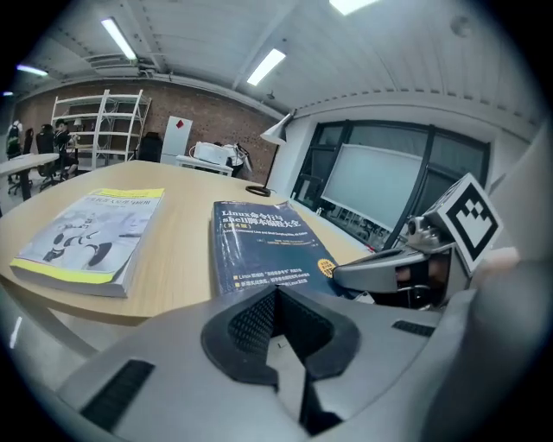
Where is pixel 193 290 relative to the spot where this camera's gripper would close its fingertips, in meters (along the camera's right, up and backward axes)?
(-0.096, -0.022, -0.010)

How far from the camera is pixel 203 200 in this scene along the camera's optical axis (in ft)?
1.185

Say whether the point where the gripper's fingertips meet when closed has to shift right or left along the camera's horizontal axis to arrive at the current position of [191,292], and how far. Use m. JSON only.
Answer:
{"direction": "left", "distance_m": 0.098}

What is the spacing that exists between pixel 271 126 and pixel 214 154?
9.013ft

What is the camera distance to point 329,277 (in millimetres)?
159

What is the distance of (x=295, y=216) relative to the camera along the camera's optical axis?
0.276 metres

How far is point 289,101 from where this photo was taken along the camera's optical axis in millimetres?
2721

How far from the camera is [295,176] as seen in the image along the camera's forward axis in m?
3.352

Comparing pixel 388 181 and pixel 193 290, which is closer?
pixel 193 290

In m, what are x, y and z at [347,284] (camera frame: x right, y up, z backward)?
(0.083, -0.072, -0.128)

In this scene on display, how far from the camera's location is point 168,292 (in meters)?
0.103

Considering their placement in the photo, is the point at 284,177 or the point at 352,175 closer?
the point at 352,175

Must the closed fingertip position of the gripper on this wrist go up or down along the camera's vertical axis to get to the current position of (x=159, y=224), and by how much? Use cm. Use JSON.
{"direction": "up", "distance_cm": 4.8}

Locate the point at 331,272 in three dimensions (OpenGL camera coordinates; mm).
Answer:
(79, -71, -167)

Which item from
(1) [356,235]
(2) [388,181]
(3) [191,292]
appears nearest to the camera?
(3) [191,292]

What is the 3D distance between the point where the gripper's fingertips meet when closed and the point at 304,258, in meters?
0.078

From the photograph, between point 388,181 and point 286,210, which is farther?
point 388,181

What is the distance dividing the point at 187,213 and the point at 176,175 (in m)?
0.424

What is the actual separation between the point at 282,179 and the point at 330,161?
55.16 inches

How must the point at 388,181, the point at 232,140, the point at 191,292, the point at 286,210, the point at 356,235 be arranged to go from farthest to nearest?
1. the point at 232,140
2. the point at 356,235
3. the point at 388,181
4. the point at 286,210
5. the point at 191,292

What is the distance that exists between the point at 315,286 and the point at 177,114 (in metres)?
4.286

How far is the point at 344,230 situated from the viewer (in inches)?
92.60

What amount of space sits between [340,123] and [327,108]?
46.3 centimetres

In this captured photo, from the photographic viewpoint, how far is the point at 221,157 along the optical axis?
1750mm

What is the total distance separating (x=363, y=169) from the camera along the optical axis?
2.023m

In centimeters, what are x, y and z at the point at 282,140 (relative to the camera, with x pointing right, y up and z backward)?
(4.1, 41.2, -60.0)

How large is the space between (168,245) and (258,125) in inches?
166.67
